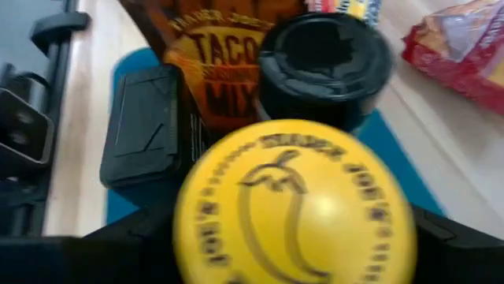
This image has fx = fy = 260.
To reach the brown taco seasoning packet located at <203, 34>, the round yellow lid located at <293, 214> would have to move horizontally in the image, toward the left.
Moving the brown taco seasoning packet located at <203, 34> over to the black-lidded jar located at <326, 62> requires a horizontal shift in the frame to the right.
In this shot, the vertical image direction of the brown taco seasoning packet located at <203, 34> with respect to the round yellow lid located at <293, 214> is up.
